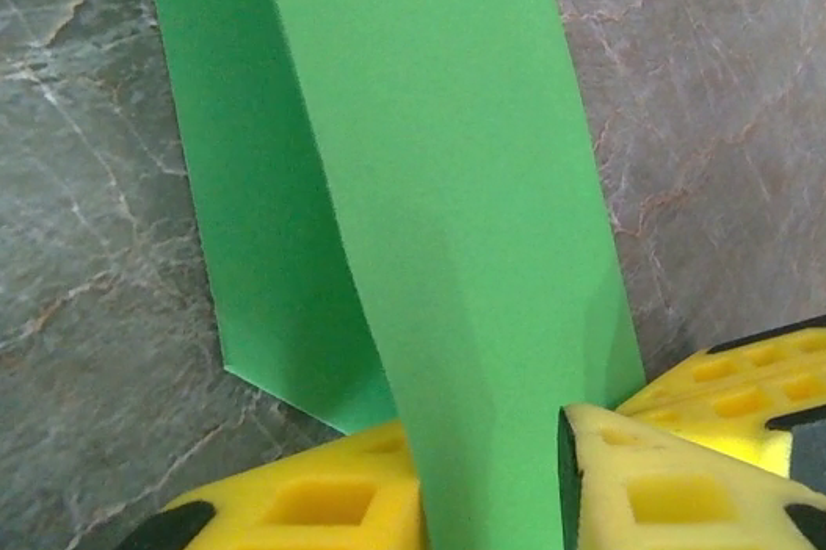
From the end effector fingertips to the green sheet @ x=416, y=18 it is 0.069 m.
